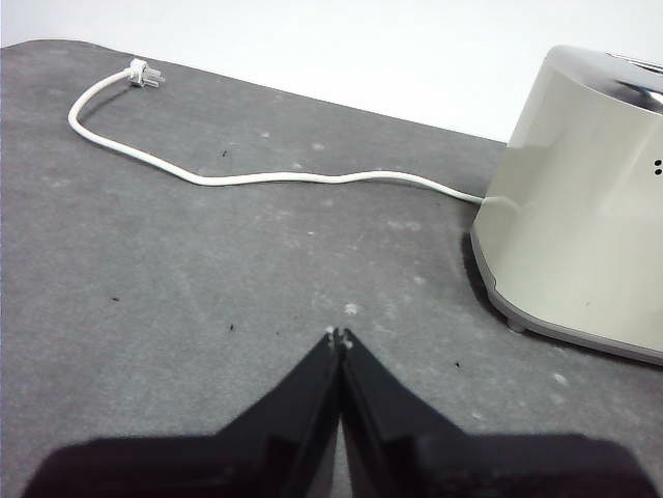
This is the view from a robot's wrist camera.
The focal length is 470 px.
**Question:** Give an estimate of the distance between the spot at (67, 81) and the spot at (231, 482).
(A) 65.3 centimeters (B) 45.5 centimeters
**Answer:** (A) 65.3 centimeters

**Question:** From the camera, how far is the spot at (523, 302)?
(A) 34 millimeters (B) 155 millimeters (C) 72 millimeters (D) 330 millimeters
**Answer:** (D) 330 millimeters

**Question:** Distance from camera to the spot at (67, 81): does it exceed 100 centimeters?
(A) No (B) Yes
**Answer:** (A) No

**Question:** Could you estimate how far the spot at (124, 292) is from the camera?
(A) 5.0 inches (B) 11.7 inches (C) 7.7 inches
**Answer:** (B) 11.7 inches

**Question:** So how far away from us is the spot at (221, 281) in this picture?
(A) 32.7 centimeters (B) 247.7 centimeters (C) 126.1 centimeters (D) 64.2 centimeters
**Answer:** (A) 32.7 centimeters

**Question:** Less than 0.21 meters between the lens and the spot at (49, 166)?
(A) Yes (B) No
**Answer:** (B) No

